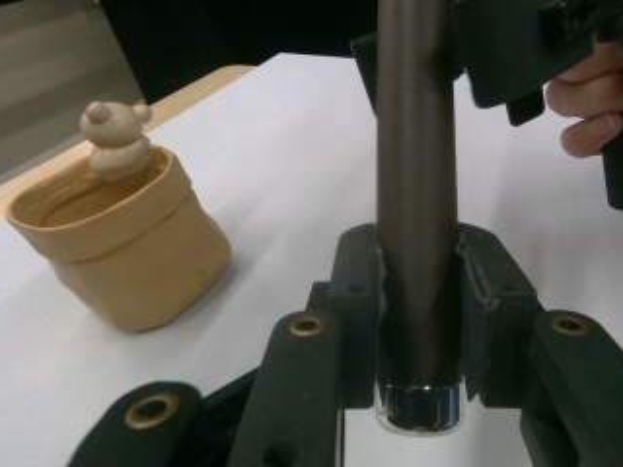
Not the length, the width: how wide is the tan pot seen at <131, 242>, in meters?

0.078 meters.

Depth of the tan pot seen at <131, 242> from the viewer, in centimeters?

19.8 centimeters.

